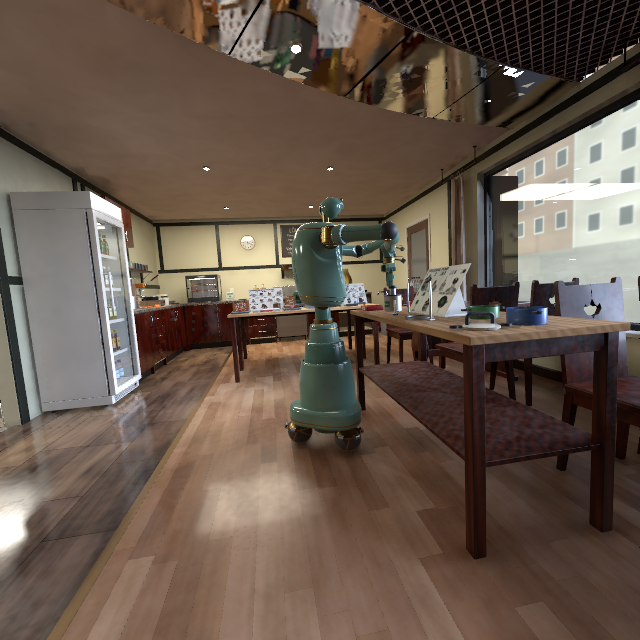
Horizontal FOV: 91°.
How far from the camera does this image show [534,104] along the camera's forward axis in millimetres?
2774

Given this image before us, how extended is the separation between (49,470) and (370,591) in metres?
1.977

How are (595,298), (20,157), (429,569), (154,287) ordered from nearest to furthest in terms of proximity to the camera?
(429,569), (595,298), (20,157), (154,287)

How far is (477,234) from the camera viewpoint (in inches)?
152.19

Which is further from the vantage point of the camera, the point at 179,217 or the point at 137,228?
the point at 179,217

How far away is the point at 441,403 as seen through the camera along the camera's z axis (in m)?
1.640

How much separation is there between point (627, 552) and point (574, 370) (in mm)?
733

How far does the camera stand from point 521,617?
912 millimetres

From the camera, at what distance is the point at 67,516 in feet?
4.798

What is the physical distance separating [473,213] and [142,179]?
4.195m

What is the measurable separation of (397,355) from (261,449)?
2807 mm

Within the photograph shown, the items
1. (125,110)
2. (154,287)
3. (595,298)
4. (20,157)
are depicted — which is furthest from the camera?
(154,287)

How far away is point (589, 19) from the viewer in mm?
1916

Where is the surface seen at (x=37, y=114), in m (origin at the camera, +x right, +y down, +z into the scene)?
(-2.257, -1.642, 2.513)

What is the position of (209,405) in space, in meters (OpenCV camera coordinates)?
(-0.993, 0.768, 2.826)

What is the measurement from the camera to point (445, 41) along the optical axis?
78.61 inches

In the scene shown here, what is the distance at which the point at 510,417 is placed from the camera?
142.7 centimetres

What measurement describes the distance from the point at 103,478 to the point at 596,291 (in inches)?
109.86

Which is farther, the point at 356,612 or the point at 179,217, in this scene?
the point at 179,217

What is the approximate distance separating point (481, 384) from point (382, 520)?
28.97 inches

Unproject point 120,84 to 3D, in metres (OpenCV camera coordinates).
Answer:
(-1.410, -1.664, 2.223)

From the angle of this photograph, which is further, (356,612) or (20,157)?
(20,157)

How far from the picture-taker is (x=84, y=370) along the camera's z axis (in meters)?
2.860
